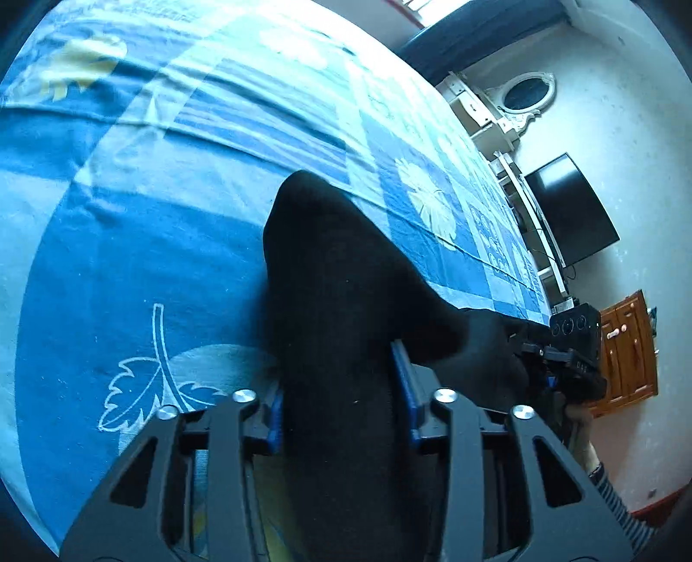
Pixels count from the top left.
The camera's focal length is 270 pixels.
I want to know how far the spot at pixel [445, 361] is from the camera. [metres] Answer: Its depth is about 0.153 metres.
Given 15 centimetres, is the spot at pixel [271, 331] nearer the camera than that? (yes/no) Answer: Yes
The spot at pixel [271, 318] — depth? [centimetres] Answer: It's 12.1 centimetres away.
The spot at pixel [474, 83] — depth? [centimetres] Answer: 224.1 centimetres.
